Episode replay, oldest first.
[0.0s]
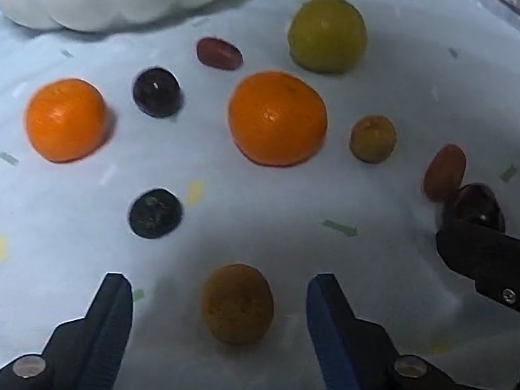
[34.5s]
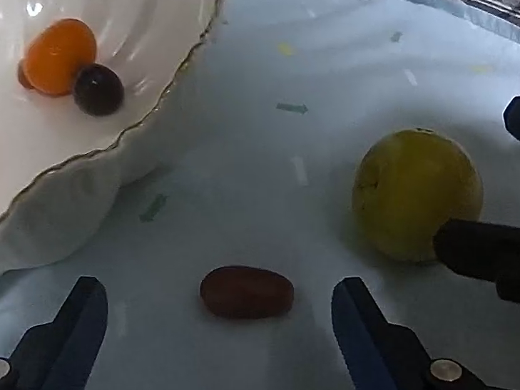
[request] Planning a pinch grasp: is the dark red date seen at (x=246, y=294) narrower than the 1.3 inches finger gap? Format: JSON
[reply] {"result": true}
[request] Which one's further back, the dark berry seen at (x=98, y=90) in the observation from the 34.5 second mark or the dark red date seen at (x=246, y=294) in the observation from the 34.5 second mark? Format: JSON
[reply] {"result": "dark berry"}
